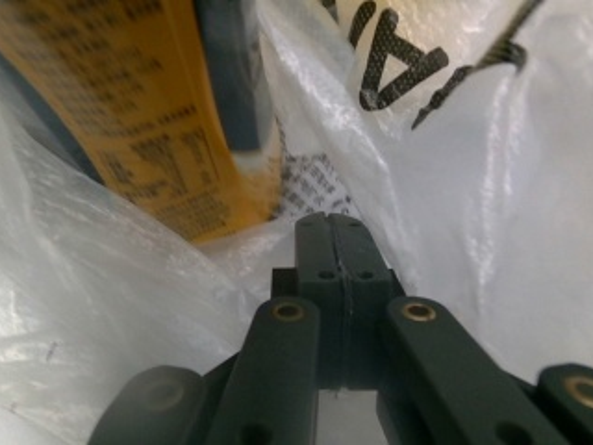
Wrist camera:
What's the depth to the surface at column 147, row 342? about 12.3 centimetres
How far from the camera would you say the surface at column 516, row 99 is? about 16.3 centimetres
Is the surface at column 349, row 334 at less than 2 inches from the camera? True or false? false
